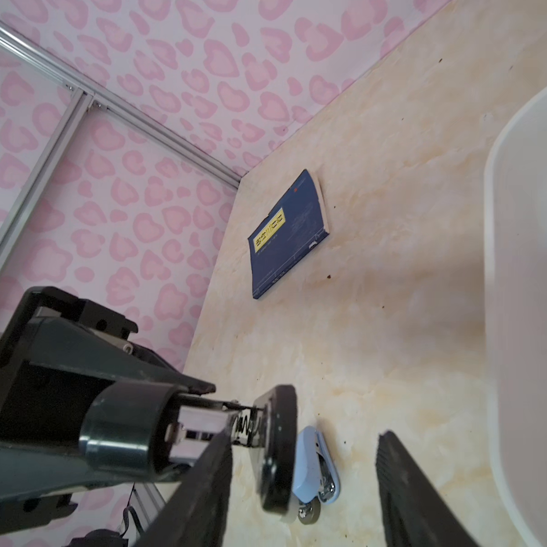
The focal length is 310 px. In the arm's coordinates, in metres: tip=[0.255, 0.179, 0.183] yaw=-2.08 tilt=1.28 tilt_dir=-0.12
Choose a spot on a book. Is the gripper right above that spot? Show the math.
Book: at (287, 237)
Going straight down, the gripper lands at: (298, 448)
Gap right in the image ≈ -0.220 m
Gap up in the image ≈ 0.324 m
Image right, in the arm's axes = (cos(yaw), sin(yaw)) = (cos(-2.08), sin(-2.08)) = (-0.487, -0.873)
Image up, in the arm's axes = (-sin(yaw), cos(yaw)) = (0.873, -0.487)
Move = gap right * image right + gap up * image up = -0.220 * (-0.487, -0.873) + 0.324 * (0.873, -0.487) = (0.390, 0.034) m
Target = tip + move = (0.255, 0.179) + (0.390, 0.034) = (0.645, 0.213) m
Length of the move = sqrt(0.390^2 + 0.034^2) = 0.391 m
Lined up (within 0.02 m)? 0.391 >= 0.02, so no
